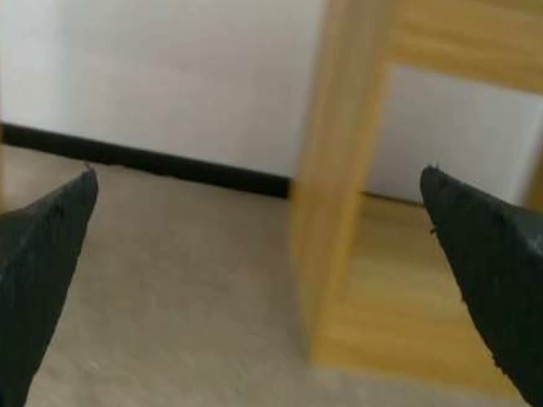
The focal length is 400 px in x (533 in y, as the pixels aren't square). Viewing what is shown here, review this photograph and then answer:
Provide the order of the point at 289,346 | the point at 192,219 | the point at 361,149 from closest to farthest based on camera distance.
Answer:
the point at 361,149 < the point at 289,346 < the point at 192,219

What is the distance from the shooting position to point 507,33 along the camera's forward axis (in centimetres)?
55.5

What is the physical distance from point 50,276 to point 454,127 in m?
1.178

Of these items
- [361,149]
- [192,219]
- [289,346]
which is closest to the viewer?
[361,149]

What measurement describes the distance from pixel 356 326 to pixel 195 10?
26.70 inches

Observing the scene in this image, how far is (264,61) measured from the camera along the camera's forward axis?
1029mm

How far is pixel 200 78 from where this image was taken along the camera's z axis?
3.366 feet

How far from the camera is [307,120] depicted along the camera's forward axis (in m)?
0.928

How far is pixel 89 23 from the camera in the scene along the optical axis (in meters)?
0.955

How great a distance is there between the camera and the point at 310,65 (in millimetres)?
1045

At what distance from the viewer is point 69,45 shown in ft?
3.173

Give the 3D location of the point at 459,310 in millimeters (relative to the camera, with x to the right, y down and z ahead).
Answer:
(331, 142, 750)

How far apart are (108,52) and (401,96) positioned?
772mm

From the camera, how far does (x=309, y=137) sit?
894 millimetres

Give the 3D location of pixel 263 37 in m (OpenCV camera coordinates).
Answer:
(-0.023, -0.320, 1.009)

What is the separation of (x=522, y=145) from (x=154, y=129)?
3.315 feet

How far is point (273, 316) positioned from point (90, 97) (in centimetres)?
66.1

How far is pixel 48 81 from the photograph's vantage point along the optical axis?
3.245ft

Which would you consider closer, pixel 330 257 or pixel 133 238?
pixel 330 257

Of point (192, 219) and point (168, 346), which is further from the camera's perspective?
point (192, 219)

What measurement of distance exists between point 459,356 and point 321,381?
240 mm

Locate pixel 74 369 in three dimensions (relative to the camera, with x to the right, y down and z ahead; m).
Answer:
(-0.293, 0.186, 0.568)

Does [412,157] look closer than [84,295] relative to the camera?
No
